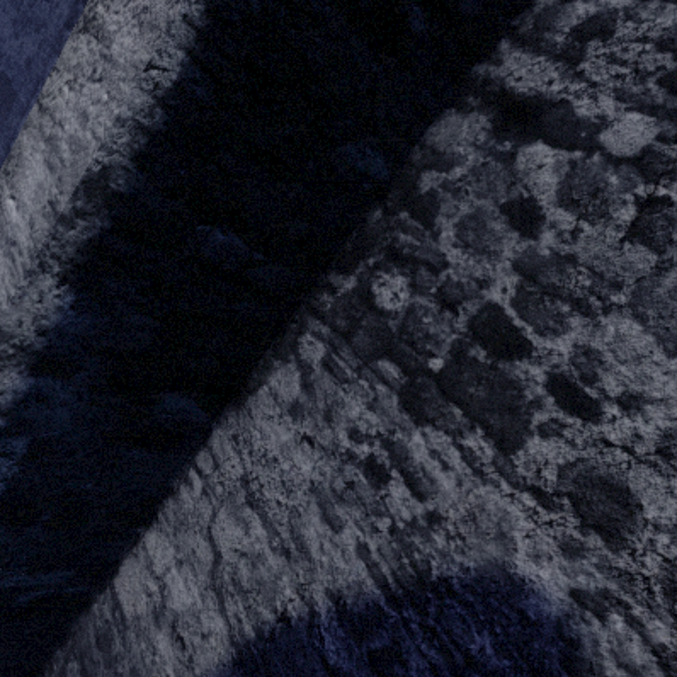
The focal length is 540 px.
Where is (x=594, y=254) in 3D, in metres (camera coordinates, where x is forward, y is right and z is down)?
(1.63, 0.71, -0.23)

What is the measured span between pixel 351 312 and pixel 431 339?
0.37 metres

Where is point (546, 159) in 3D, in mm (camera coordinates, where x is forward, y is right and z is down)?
(1788, 630, -545)

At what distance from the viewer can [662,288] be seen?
59.4 inches

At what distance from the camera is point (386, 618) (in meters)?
1.72

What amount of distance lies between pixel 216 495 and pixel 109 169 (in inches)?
55.8

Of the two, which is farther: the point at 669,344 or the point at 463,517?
the point at 463,517

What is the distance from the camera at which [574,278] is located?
1648mm

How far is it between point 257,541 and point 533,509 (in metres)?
1.08

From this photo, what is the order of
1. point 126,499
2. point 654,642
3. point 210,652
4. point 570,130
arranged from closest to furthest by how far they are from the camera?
point 654,642, point 570,130, point 210,652, point 126,499

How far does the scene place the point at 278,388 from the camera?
223cm

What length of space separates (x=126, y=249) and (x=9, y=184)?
20.9 inches

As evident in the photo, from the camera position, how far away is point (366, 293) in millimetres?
2078

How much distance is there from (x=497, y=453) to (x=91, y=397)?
1.42 metres

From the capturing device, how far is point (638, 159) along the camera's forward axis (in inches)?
64.1

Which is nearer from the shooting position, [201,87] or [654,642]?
[654,642]

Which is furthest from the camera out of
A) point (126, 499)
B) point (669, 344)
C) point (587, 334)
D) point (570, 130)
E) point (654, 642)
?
point (126, 499)

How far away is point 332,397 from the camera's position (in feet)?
6.75

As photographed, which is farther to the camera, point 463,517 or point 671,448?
point 463,517

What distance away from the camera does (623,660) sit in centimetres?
134

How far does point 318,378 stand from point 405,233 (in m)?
0.63

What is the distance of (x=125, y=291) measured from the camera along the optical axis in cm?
176

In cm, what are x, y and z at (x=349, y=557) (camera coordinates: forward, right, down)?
(185, 3, 76)
